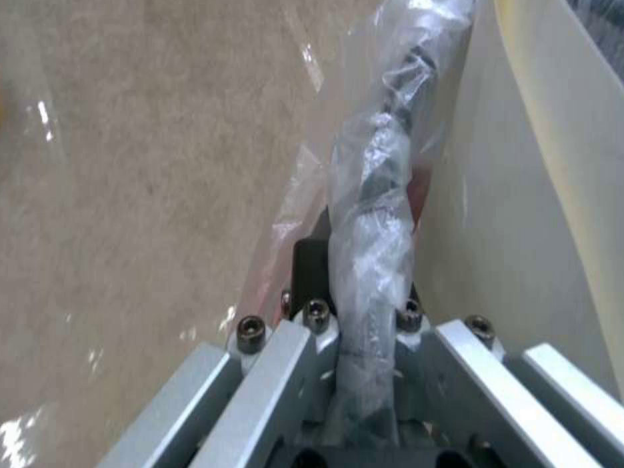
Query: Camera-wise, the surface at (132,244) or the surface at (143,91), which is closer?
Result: the surface at (132,244)
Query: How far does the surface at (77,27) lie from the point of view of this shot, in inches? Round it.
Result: ~22 inches
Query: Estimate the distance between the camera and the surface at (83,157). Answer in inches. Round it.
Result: ~20 inches
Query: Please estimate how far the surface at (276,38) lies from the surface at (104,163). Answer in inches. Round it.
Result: ~17 inches
